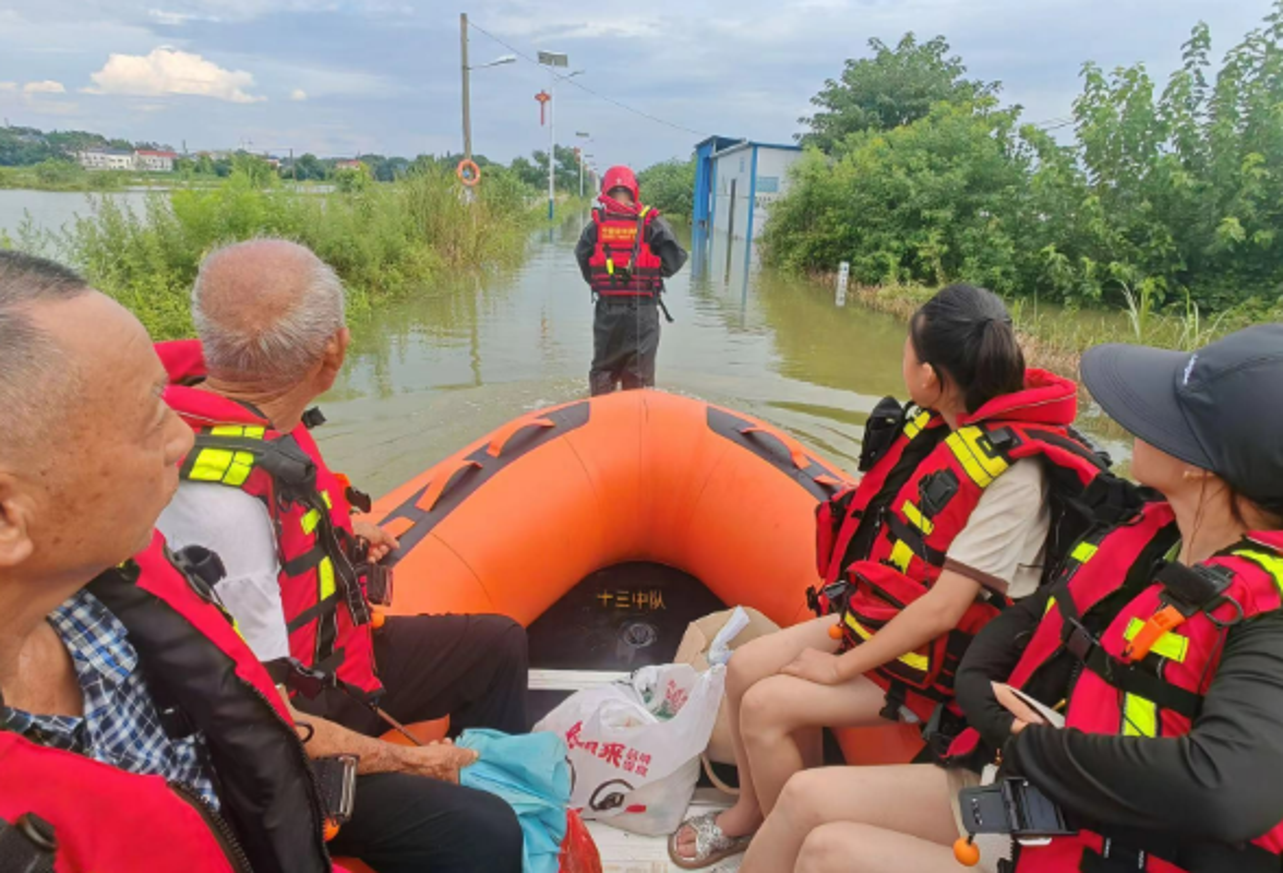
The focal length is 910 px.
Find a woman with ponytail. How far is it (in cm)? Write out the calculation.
Position in the image: (906, 555)
Edge pixels: (710, 865), (1020, 350)
Size in pixels = sqrt((1020 - 710)^2 + (865 - 350)^2) = 601 px
Real size ≈ 111.9 cm
Depth = focal length * real size / size in pixels = 910 * 111.9 / 601 = 169.4 cm
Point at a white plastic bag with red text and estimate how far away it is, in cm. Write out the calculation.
Position in the image: (638, 745)
Edge pixels: (581, 815), (718, 666)
Size in pixels = sqrt((718 - 581)^2 + (815 - 666)^2) = 202 px
Real size ≈ 43.0 cm
Depth = focal length * real size / size in pixels = 910 * 43.0 / 202 = 193.7 cm
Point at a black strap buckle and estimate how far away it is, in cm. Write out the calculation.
Position in the image: (1192, 588)
Edge pixels: (1155, 579), (1225, 590)
Size in pixels = sqrt((1225 - 1155)^2 + (590 - 579)^2) = 71 px
Real size ≈ 8.9 cm
Depth = focal length * real size / size in pixels = 910 * 8.9 / 71 = 114.1 cm
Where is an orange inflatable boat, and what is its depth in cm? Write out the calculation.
Position in the image: (614, 531)
Edge pixels: (387, 527), (810, 527)
Size in pixels = 810 - 387 = 423 px
Real size ≈ 120.0 cm
Depth = focal length * real size / size in pixels = 910 * 120.0 / 423 = 258.2 cm
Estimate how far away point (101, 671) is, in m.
1.06
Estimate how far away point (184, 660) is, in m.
1.10
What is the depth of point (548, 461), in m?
2.52
